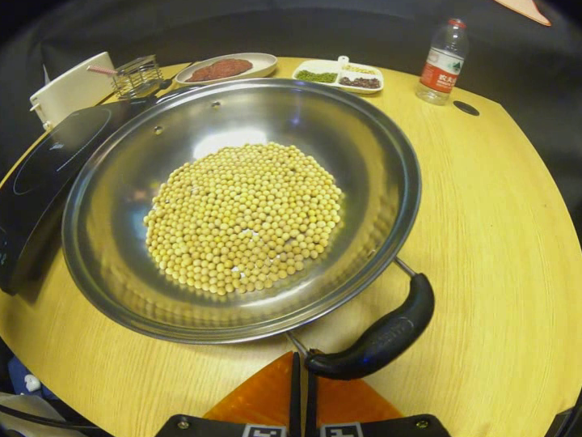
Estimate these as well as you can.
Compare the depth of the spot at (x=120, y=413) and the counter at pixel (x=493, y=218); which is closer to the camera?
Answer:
spot at (x=120, y=413)
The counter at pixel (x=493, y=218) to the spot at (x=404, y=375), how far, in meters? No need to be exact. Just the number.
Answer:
0.21
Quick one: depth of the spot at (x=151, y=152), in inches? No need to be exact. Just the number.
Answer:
9
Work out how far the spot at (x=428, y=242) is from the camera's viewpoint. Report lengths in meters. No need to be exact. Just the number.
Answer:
0.21
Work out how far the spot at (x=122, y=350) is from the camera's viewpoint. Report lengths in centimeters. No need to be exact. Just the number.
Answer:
15
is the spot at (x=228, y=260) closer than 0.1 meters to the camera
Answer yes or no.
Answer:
No
